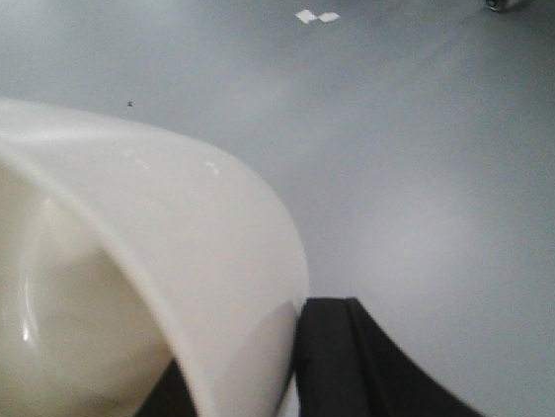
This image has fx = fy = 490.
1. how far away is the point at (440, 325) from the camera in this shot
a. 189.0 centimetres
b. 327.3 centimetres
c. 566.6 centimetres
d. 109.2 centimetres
d.
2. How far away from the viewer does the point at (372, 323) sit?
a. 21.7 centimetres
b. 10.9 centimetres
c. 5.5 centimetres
b.
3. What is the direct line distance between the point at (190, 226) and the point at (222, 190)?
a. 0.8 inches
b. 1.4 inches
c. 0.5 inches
b.
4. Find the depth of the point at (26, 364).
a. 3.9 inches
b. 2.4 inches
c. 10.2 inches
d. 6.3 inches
d.
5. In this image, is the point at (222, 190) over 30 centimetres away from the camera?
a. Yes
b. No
b.
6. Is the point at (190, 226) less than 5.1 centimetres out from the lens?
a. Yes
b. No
b.
